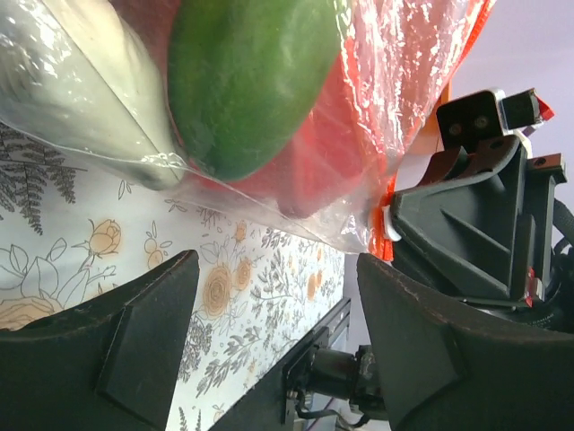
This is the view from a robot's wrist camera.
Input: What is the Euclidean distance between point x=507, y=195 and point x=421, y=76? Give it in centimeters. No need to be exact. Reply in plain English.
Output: The vector from point x=507, y=195 to point x=421, y=76 has a length of 11cm.
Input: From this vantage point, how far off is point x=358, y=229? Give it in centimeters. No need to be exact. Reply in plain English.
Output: Point x=358, y=229 appears at a camera distance of 14cm.
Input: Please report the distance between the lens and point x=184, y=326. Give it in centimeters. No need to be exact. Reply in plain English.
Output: The picture puts point x=184, y=326 at a depth of 13cm.
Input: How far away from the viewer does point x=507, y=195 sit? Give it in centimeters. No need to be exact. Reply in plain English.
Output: Point x=507, y=195 lies at roughly 19cm from the camera.
